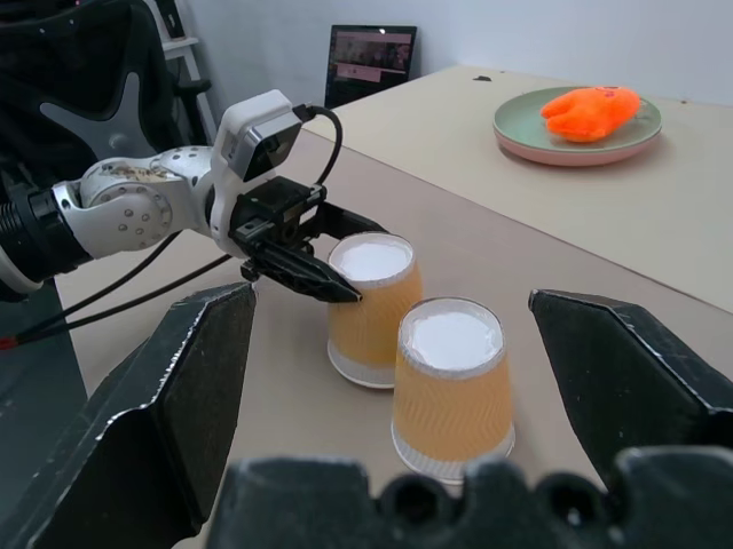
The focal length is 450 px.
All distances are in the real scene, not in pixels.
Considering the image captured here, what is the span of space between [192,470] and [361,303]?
21.2 centimetres

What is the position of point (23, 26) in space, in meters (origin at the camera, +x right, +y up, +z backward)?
(-0.746, 0.547, -1.006)

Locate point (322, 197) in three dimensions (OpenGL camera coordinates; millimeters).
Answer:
(-28, 56, -339)

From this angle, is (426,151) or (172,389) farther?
(426,151)

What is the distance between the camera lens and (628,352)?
69 millimetres

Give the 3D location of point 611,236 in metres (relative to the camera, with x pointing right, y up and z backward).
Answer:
(0.230, 0.034, -0.413)

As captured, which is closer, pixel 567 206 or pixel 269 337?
pixel 269 337

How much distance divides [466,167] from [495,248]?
0.570 feet

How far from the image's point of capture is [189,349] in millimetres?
66

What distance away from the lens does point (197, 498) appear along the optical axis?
66mm

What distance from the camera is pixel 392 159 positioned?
60.5 cm

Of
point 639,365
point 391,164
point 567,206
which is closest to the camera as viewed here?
point 639,365

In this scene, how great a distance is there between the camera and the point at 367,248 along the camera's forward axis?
0.296 m

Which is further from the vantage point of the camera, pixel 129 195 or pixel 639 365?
pixel 129 195

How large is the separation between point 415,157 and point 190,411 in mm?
573

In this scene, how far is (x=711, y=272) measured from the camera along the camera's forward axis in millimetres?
358

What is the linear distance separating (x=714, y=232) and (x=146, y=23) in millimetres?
1356

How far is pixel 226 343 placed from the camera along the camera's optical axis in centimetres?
8.1

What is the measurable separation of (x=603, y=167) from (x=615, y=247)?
0.520 feet

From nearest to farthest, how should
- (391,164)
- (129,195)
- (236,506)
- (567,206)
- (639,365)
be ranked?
(236,506) < (639,365) < (129,195) < (567,206) < (391,164)

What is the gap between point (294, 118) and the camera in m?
0.288

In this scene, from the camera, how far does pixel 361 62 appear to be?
1057 mm

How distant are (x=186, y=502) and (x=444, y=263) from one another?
1.195ft
